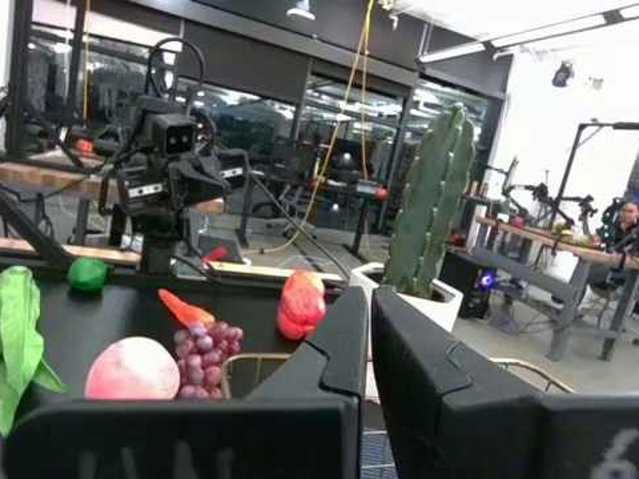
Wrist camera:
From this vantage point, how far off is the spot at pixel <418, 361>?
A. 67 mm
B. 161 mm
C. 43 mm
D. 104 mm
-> A
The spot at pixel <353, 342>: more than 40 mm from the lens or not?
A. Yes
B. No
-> A
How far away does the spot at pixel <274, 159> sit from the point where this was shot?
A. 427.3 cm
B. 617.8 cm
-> A
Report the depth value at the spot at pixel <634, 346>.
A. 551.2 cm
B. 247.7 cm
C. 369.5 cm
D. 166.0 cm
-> C
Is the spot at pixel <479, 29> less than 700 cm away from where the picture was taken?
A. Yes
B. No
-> A
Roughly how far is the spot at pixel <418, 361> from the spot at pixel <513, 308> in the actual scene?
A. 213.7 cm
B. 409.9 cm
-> B
